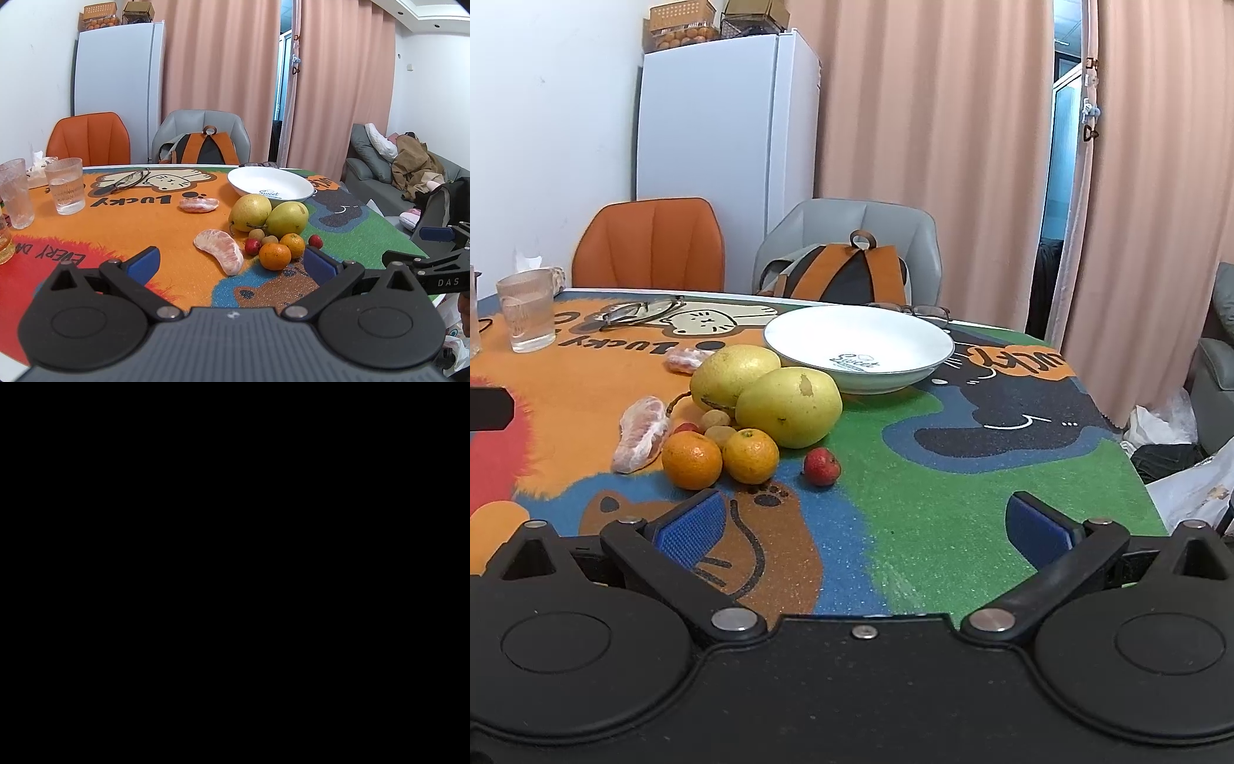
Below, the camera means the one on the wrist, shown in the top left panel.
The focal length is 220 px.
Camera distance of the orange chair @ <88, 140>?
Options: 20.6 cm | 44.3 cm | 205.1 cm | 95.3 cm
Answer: 95.3 cm
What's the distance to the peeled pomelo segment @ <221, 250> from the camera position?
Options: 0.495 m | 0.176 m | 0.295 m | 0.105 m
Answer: 0.295 m
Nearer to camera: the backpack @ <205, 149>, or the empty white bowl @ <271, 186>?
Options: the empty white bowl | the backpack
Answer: the empty white bowl
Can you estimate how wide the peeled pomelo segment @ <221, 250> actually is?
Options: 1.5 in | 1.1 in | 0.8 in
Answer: 1.5 in
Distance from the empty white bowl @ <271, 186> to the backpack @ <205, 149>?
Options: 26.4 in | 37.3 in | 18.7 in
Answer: 18.7 in
